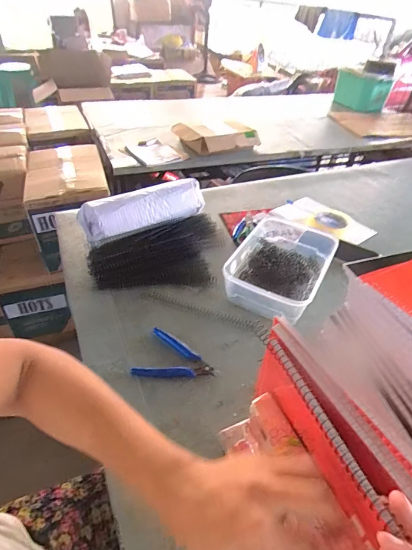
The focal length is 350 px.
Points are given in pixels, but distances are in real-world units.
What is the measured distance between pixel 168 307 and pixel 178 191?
0.287 meters

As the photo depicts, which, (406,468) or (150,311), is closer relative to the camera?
(406,468)

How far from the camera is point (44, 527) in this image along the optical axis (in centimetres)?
48.3

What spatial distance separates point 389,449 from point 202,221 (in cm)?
62.2

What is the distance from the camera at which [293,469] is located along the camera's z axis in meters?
0.247

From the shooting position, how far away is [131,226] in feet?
2.401

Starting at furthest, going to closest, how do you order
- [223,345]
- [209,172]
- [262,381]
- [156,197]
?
[209,172] > [156,197] > [223,345] > [262,381]

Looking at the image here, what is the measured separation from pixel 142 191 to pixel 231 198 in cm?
28.9

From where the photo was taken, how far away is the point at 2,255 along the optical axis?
1.563 metres

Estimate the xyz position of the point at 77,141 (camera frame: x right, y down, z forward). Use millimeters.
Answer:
(-636, -660, 1721)

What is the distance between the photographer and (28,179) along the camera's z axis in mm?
1452

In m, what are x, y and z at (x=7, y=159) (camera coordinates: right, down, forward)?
(-0.870, -0.506, 1.528)

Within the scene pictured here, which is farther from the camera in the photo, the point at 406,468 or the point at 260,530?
the point at 406,468

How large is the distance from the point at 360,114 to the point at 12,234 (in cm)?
232.8

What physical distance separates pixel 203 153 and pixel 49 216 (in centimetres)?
70.2

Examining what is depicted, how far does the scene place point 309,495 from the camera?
0.235m

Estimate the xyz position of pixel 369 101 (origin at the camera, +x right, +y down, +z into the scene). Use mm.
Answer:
(1108, -1176, 2360)

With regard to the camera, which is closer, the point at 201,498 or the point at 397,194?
the point at 201,498

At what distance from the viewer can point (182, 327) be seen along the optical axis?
587mm

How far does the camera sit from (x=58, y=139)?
1.844m

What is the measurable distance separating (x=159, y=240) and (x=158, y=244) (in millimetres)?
12

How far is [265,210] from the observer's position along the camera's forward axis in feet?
2.975

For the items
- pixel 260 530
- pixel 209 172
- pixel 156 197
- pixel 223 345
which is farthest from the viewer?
pixel 209 172
